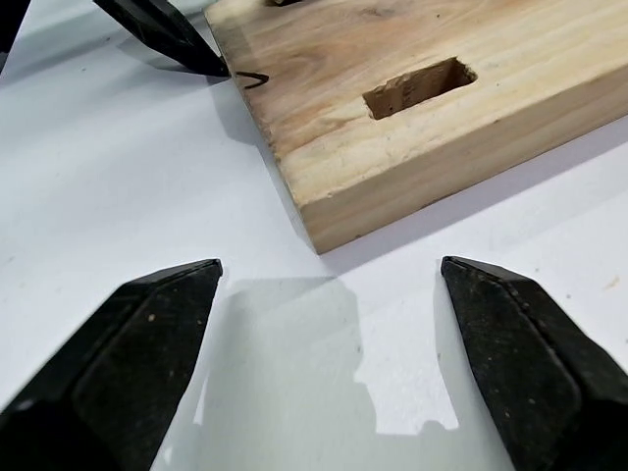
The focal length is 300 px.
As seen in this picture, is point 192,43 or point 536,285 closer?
point 536,285

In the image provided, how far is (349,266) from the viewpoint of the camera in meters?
0.105

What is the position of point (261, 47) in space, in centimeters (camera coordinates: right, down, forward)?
(-2.7, -9.2, 13.5)

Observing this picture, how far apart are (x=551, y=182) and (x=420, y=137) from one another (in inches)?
2.22

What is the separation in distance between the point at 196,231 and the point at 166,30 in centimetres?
13.1

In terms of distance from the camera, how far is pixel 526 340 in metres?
0.060

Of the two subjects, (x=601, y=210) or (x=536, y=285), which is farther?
(x=601, y=210)

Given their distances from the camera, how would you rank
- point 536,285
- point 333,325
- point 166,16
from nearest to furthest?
point 536,285 < point 333,325 < point 166,16

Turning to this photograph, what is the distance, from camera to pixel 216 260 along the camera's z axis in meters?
0.104

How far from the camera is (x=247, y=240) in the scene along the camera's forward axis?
11.7cm

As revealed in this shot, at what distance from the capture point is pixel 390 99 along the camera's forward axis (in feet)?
0.364

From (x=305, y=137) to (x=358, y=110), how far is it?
0.068ft

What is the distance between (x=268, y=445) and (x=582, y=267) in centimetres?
10.9

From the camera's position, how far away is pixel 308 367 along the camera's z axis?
91mm

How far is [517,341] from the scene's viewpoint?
63 millimetres

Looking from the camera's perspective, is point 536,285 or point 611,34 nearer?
point 536,285

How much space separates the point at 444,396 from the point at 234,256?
0.084 m

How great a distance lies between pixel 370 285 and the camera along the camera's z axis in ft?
0.332

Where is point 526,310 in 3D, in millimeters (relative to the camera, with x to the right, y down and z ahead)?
(43, 13, 62)

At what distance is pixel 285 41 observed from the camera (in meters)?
0.134

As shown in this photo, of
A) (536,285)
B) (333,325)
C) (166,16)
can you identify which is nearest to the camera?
(536,285)

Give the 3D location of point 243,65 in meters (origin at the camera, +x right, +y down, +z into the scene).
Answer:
(-0.034, -0.081, 0.130)

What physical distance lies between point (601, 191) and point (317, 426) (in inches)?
4.84
